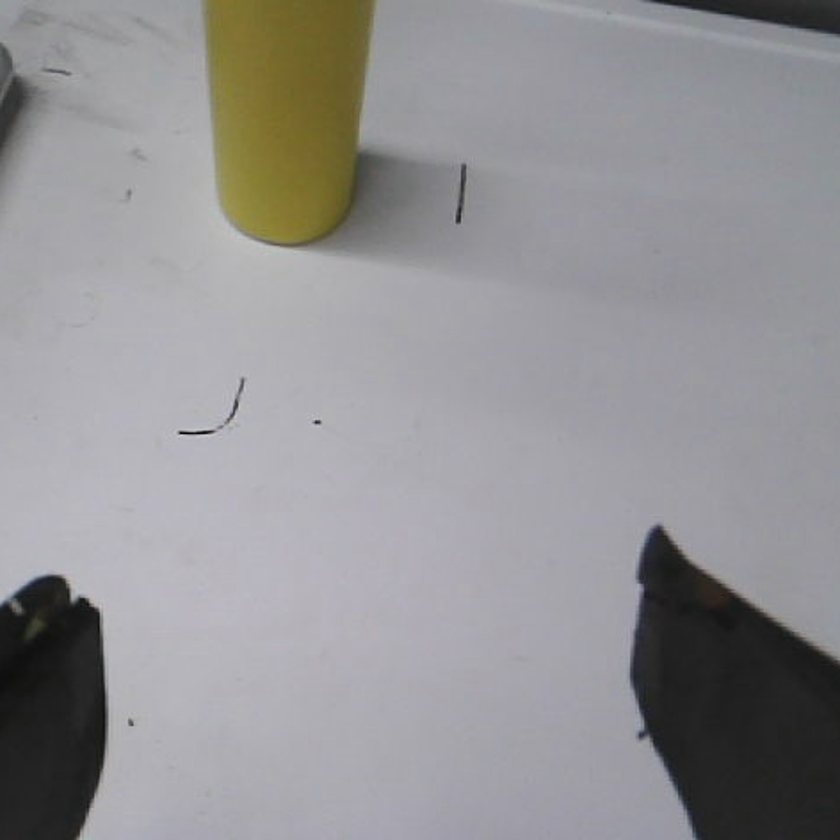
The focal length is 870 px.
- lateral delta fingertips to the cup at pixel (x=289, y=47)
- 2.4cm to the left.
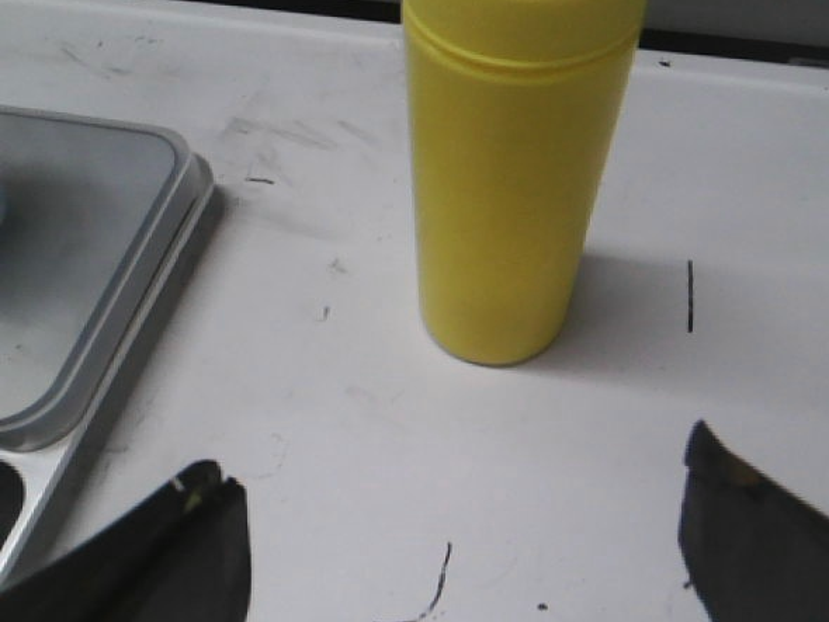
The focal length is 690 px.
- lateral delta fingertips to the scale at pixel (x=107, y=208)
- 14.1cm to the left.
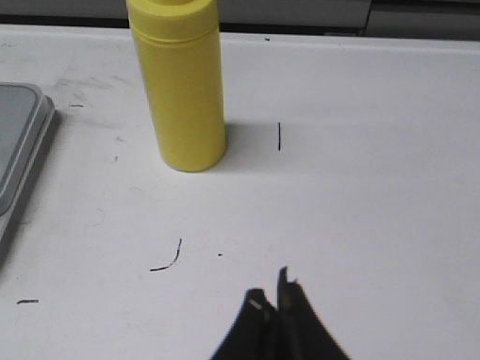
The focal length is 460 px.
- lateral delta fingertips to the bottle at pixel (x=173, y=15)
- 6.4cm to the left.
